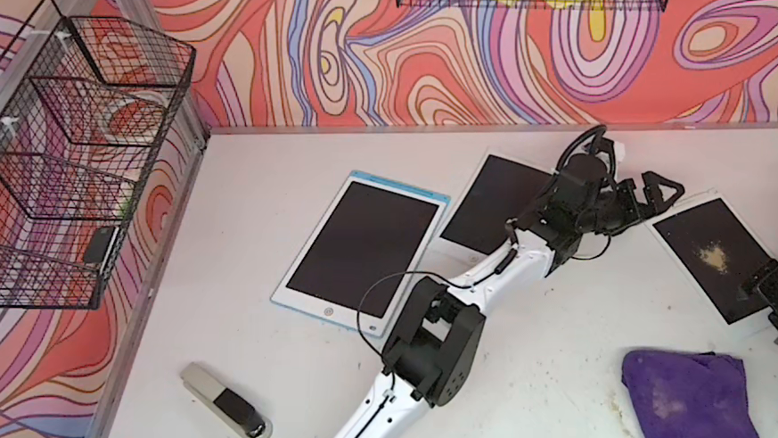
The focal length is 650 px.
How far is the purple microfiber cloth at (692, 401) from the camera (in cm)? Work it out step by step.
Edges: (635, 406), (750, 396)
Actual size ≈ 15.1 cm
Apparent size = √((750 − 635)² + (406 − 396)²) = 115 px
Distance from the camera = focal length × actual size ÷ apparent size = 650 × 15.1 ÷ 115 = 85.3 cm
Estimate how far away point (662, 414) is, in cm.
84.6
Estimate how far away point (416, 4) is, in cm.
108.2
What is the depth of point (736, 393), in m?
0.868
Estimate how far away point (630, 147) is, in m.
1.204
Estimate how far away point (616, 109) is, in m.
1.240
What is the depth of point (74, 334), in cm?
90.0
